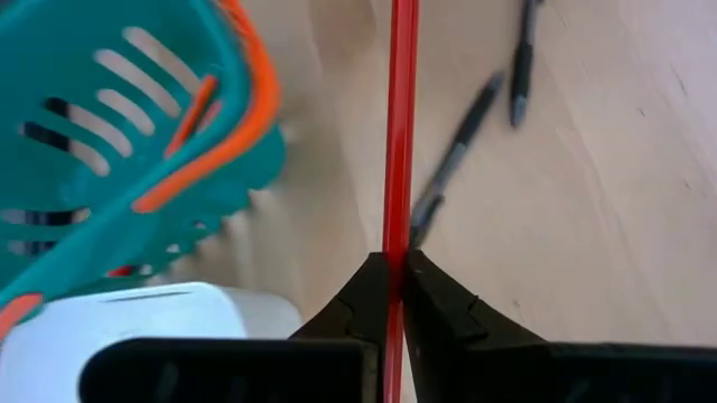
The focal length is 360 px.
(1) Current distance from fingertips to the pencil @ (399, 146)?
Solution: 0.037 metres
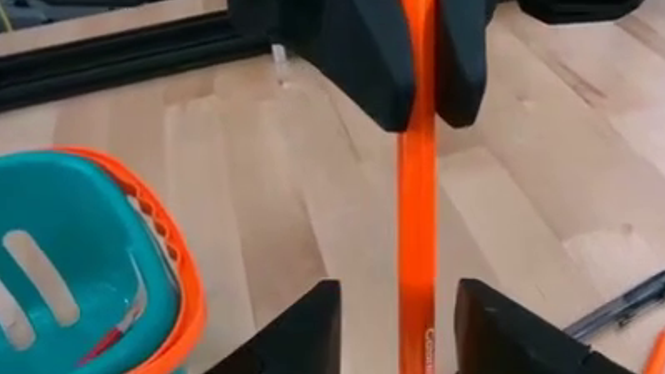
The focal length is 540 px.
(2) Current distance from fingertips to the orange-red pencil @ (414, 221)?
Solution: 0.017 metres
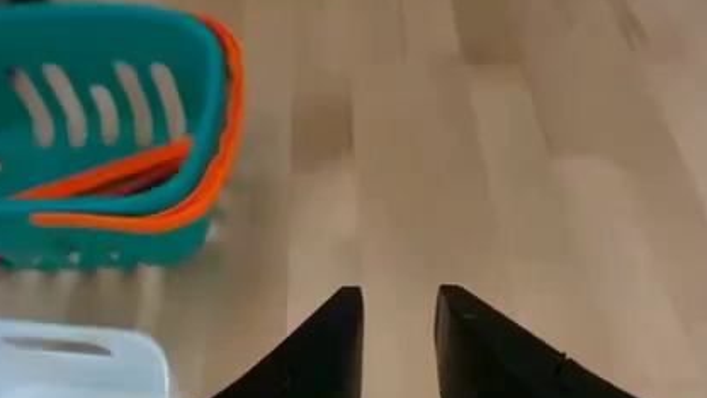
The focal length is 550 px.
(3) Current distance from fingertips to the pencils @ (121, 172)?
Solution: 0.320 metres
